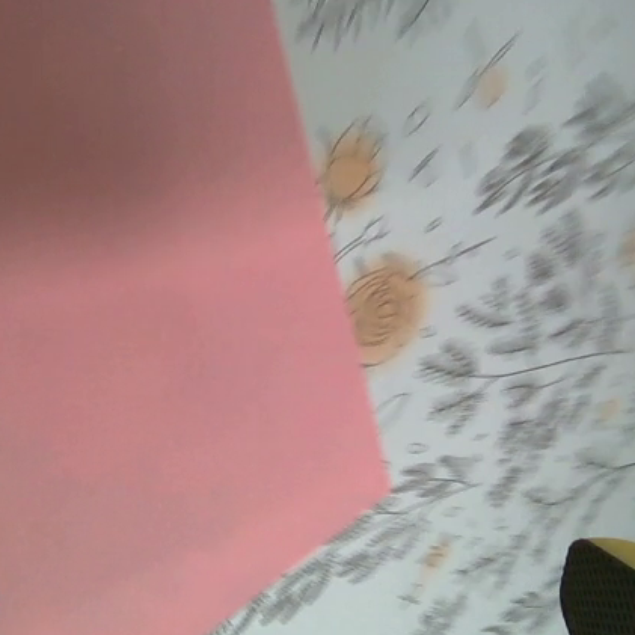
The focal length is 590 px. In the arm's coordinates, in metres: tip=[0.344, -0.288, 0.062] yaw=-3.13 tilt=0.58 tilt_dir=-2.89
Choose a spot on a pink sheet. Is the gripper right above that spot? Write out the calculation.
Pink sheet: at (65, 352)
Going straight down, the gripper lands at: (161, 456)
Error right in the picture ≈ -0.019 m
Error up in the picture ≈ 0.028 m
Picture right, in the arm's axes = (cos(yaw), sin(yaw)) = (cos(-3.13), sin(-3.13)) = (-1.000, -0.012)
Picture up, in the arm's axes = (-sin(yaw), cos(yaw)) = (0.012, -1.000)
Move = error right * picture right + error up * picture up = -0.019 * (-1.000, -0.012) + 0.028 * (0.012, -1.000) = (0.019, -0.028) m
Goal = tip + move = (0.344, -0.288) + (0.019, -0.028) = (0.363, -0.316) m
Length of the move = sqrt(0.019^2 + (-0.028)^2) = 0.034 m
Lined up (within 0.02 m)? 0.034 >= 0.02, so no
